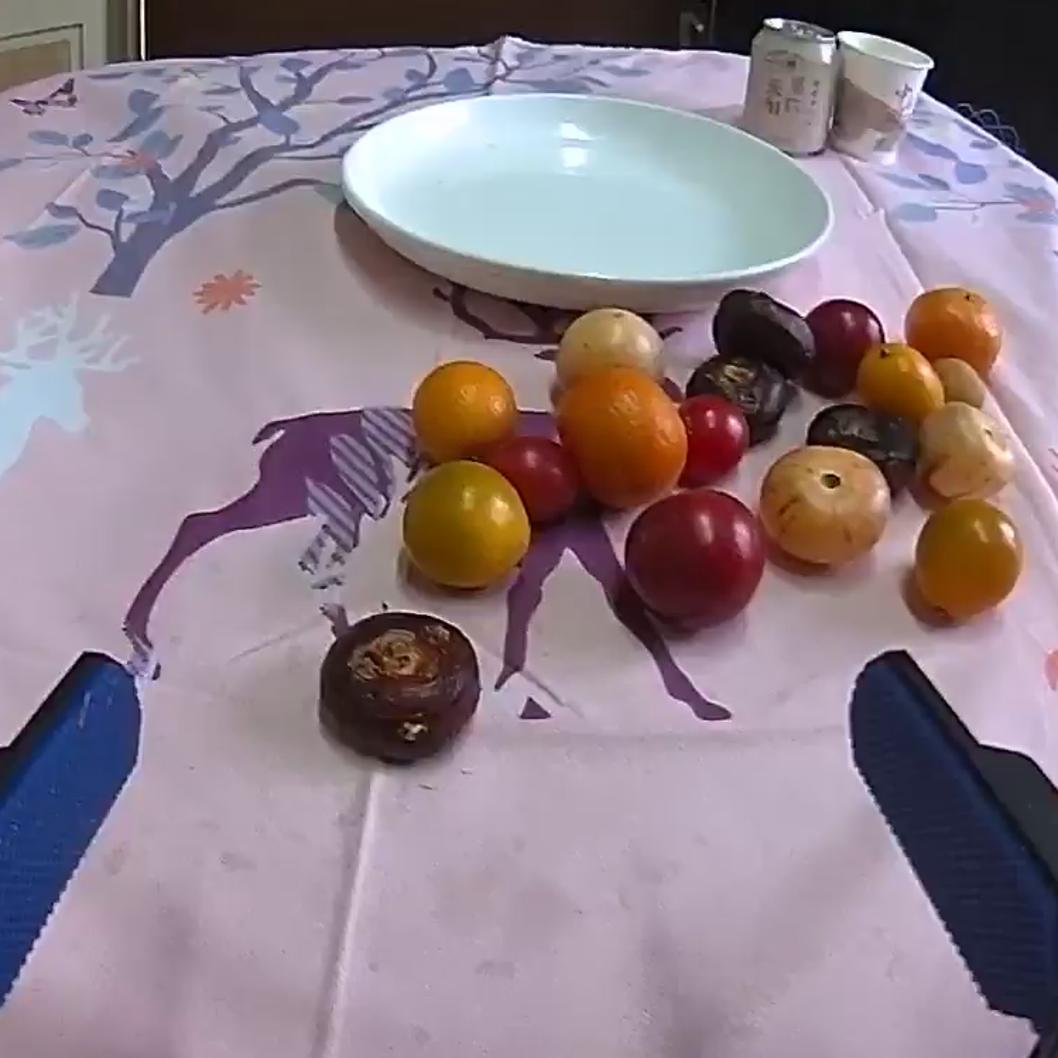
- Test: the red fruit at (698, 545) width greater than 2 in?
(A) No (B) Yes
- (A)
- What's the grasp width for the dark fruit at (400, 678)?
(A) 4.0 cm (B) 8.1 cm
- (A)
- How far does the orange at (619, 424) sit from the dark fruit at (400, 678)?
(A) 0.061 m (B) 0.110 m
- (B)
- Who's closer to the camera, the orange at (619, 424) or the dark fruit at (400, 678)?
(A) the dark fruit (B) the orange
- (A)
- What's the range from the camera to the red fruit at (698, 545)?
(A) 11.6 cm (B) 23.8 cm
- (B)
